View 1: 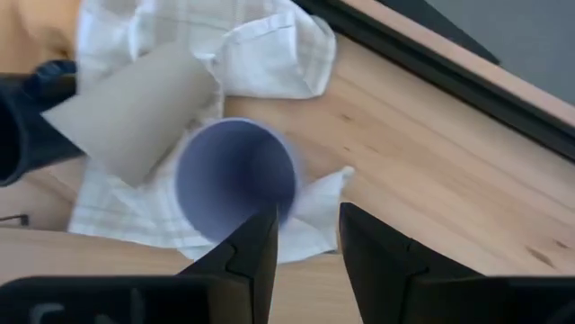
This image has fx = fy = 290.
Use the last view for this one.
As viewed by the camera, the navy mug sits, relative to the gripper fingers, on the left.
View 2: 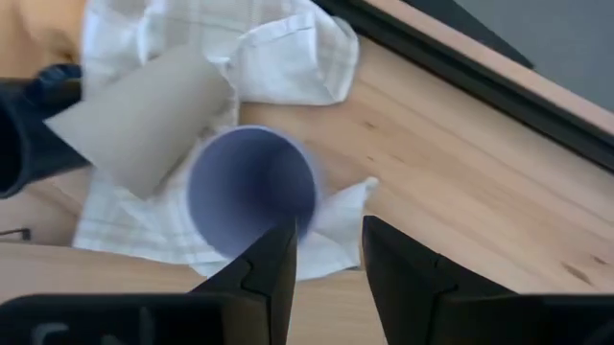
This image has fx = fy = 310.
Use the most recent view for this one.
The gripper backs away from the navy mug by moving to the right.
